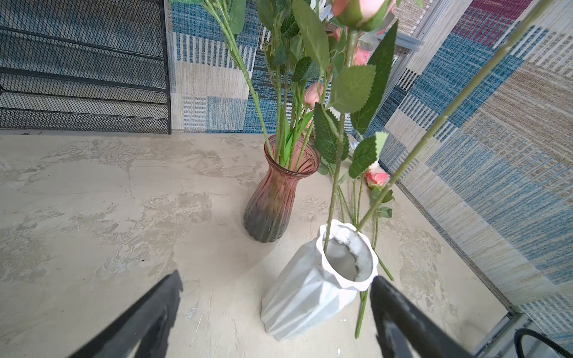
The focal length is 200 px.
Q1. Hey, the place where the stem at (353, 32) is: how would the white faceted vase at (313, 290) have to move to get there, in the camera's left/right, up/down and forward/back?
A1. right: 1.1 centimetres / up: 20.8 centimetres / back: 8.4 centimetres

Q2. If the robot picked up the white faceted vase and set it down at the rose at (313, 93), would the object move farther from the camera or closer to the camera?
A2. farther

Q3. Which way should the gripper move sideways to get away from the rose, left or right?
A3. left

Q4. Which vertical direction, in this photo, should the gripper move to put distance between itself and the rose?
A4. down

